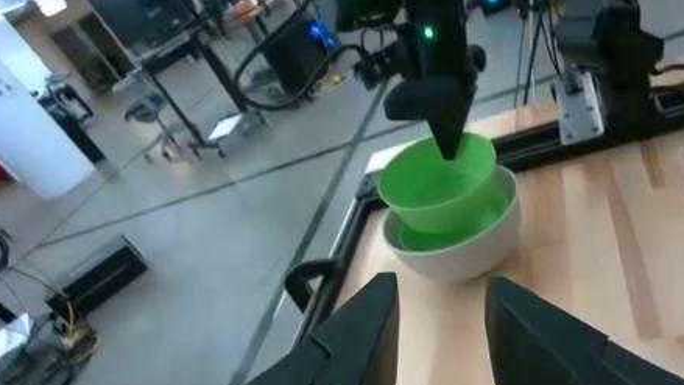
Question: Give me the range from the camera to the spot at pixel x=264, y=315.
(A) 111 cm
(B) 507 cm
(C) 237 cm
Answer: (C)

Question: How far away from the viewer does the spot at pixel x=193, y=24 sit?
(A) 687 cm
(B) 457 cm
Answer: (B)

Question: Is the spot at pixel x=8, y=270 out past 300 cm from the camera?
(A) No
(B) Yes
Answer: (B)

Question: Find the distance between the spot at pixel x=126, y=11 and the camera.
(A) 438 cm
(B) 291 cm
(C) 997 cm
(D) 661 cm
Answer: (A)

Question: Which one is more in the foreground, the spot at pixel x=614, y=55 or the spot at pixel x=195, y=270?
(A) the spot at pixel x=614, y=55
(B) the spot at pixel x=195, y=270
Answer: (A)

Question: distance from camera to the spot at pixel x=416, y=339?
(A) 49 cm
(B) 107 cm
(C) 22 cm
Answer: (A)

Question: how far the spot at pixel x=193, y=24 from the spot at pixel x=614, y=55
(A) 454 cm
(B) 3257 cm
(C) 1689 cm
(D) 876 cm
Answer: (A)

